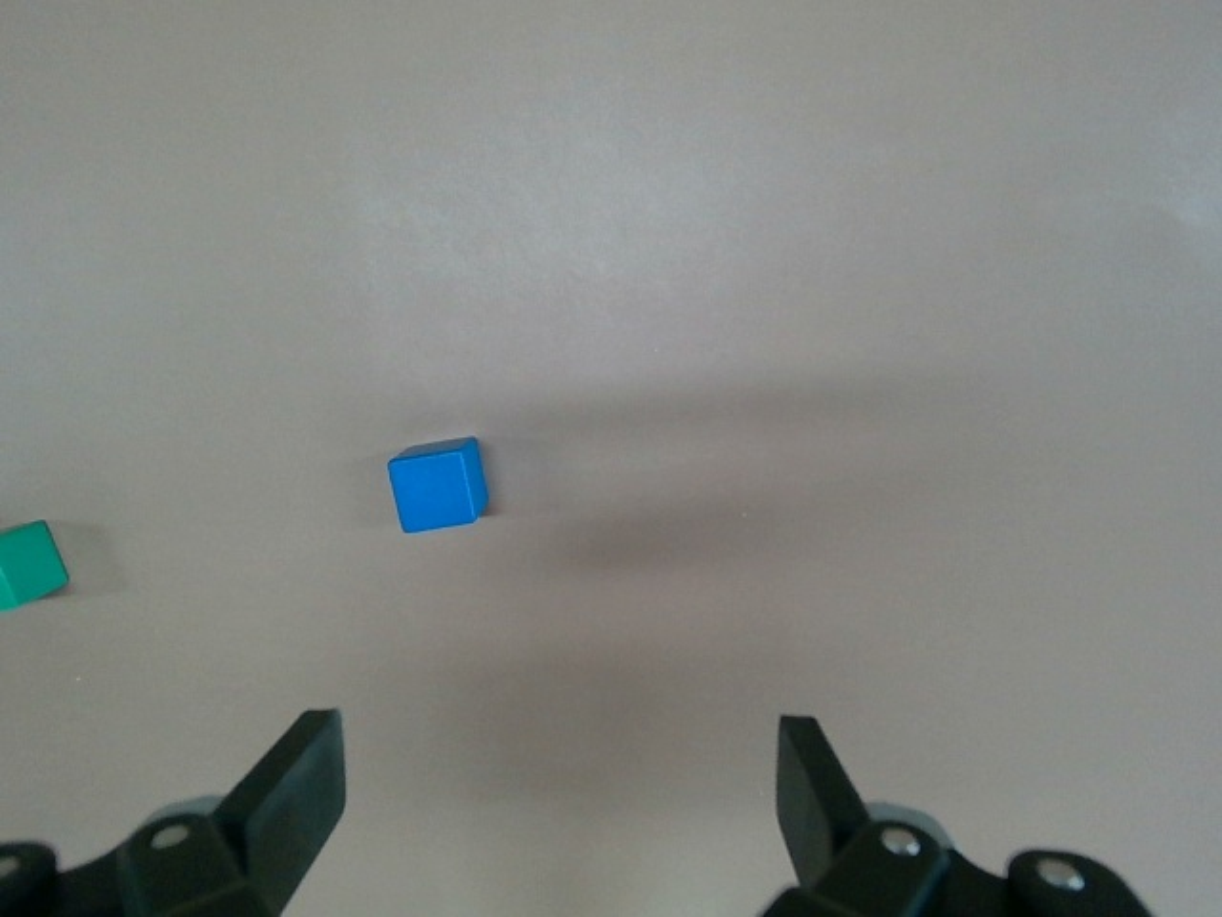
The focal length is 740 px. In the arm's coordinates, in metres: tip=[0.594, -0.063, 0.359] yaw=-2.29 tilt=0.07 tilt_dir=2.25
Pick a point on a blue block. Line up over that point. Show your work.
Blue block: pixel (440, 486)
Where the gripper would land: (601, 452)
Error right in the picture ≈ -0.103 m
Error up in the picture ≈ -0.013 m
Picture right, in the arm's axes = (cos(yaw), sin(yaw)) = (cos(-2.29), sin(-2.29)) = (-0.659, -0.752)
Picture up, in the arm's axes = (-sin(yaw), cos(yaw)) = (0.752, -0.659)
Move = error right × picture right + error up × picture up = -0.103 × (-0.659, -0.752) + (-0.013) × (0.752, -0.659) = (0.058, 0.086) m
New position = tip + move = (0.594, -0.063) + (0.058, 0.086) = (0.652, 0.023) m
Distance to move = √(0.058² + 0.086²) = 0.104 m
Already lined up (within 0.02 m)? 0.104 ≥ 0.02, so no
